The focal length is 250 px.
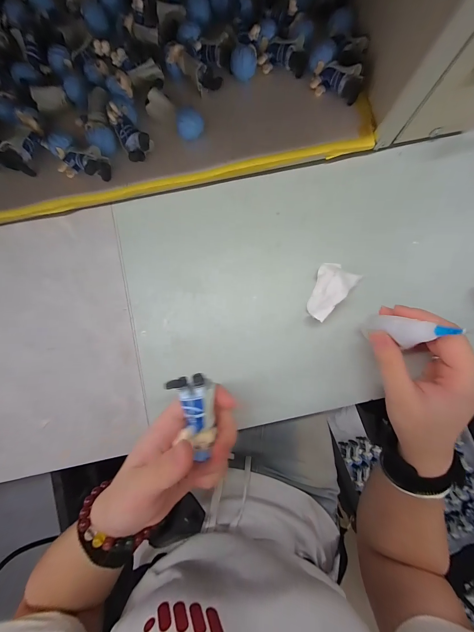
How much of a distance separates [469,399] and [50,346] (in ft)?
1.24

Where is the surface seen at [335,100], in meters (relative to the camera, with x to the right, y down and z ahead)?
(0.103, -0.225, 0.263)

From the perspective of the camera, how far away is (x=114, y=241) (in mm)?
271

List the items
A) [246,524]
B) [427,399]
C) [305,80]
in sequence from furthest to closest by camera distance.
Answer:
1. [246,524]
2. [305,80]
3. [427,399]

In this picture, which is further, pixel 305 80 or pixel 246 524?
pixel 246 524

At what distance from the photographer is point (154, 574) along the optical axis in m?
0.26

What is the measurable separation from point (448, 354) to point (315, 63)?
29.8 centimetres

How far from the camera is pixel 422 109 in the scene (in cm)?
22.9

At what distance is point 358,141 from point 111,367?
34.0 centimetres

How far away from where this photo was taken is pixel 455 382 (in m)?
0.19

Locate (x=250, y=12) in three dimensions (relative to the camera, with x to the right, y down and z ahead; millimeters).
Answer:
(14, -310, 257)

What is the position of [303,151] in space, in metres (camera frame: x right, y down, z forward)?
(0.067, -0.167, 0.255)

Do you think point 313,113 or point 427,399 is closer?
point 427,399

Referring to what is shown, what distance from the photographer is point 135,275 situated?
0.876 ft

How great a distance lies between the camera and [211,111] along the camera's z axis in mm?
272

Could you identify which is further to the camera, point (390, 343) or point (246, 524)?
point (246, 524)

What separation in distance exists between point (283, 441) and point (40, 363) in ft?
1.11

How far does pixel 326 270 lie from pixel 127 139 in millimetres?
233

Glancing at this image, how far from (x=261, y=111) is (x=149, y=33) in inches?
5.20

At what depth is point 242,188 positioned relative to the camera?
0.907 ft

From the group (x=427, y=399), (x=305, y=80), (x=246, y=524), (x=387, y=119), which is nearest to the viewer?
(x=427, y=399)

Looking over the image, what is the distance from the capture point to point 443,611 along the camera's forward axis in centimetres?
23.5

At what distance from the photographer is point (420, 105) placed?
224 millimetres
